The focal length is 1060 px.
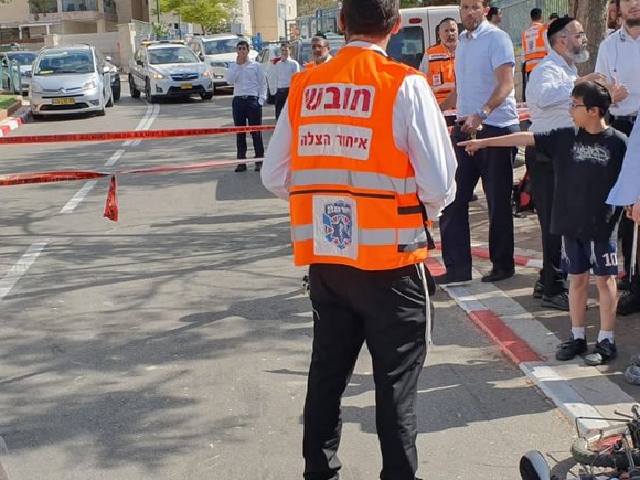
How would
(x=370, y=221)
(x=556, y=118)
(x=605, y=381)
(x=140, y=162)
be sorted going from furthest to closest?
(x=140, y=162) > (x=556, y=118) > (x=605, y=381) > (x=370, y=221)

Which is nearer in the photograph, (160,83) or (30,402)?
(30,402)

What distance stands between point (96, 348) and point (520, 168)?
26.7 feet

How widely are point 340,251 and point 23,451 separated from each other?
7.01 feet

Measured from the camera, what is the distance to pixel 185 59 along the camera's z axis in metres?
30.9

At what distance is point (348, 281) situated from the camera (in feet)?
13.5

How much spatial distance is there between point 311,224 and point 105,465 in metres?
1.70

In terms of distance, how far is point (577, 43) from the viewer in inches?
320

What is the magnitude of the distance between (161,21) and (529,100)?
66641mm

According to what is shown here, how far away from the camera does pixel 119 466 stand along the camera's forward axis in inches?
195

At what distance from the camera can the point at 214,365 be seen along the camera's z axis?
21.3 ft

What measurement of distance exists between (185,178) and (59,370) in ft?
30.0

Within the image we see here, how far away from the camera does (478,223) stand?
1105 cm

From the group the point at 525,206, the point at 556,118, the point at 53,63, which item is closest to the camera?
the point at 556,118

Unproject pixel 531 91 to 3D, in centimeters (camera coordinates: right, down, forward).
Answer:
(146, -102, 733)

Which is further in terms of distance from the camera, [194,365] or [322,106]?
[194,365]

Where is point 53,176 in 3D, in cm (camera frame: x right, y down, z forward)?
(-153, -36, 610)

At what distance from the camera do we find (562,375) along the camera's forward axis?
594 cm

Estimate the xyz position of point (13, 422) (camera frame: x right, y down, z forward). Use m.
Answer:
(-1.62, 0.97, 5.61)

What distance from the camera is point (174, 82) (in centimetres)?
2951

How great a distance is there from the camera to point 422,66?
48.5ft

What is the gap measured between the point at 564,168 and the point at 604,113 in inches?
15.6
